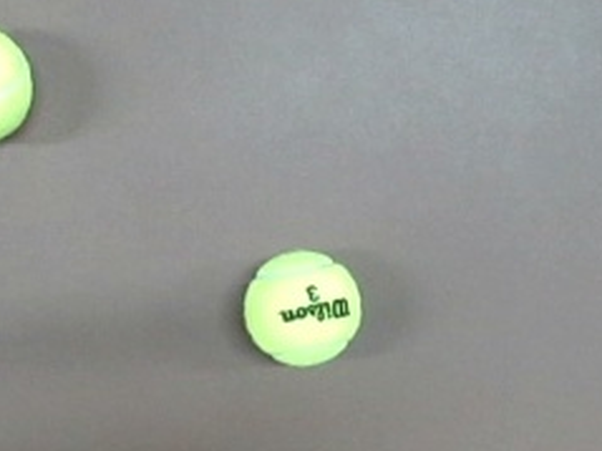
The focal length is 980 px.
1. Is the yellow-green tennis ball at (303, 301)'s width under 100 mm?
(A) No
(B) Yes
B
2. Checking: how far is the yellow-green tennis ball at (303, 301) from my camera right now?
(A) 551 mm
(B) 1548 mm
(C) 2594 mm
(D) 924 mm
A
